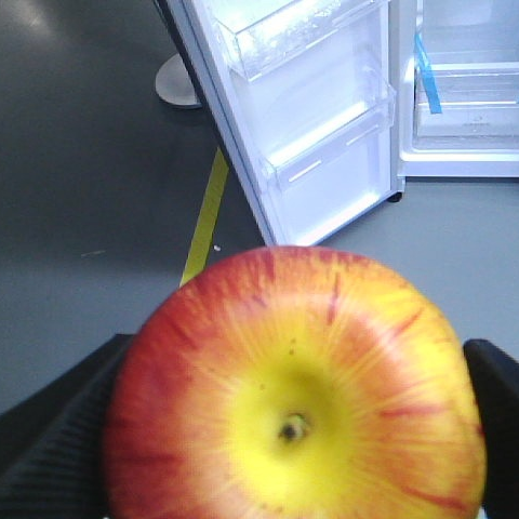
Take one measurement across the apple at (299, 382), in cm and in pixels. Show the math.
True size: about 6.3 cm
Edges: (116, 382), (469, 382)
Size in the image = 469 - 116 = 353 px
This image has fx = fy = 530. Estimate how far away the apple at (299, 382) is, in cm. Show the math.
Distance from the camera = focal length * true size / size in the image = 530 * 6.3 / 353 = 9.5 cm
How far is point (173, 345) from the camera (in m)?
0.094
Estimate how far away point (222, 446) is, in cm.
8.9
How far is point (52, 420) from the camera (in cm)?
8.1
